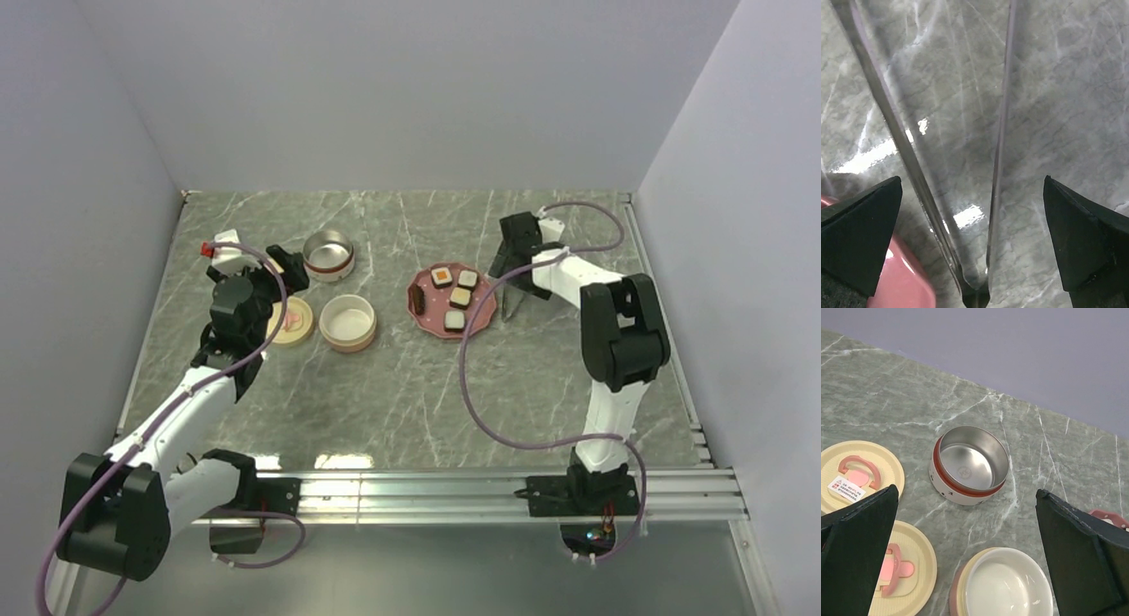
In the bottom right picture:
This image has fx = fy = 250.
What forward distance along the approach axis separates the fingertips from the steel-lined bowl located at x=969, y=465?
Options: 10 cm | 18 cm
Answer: 18 cm
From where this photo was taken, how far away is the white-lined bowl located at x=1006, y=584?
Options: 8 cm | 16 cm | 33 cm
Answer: 33 cm
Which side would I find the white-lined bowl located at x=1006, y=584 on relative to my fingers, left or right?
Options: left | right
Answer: right
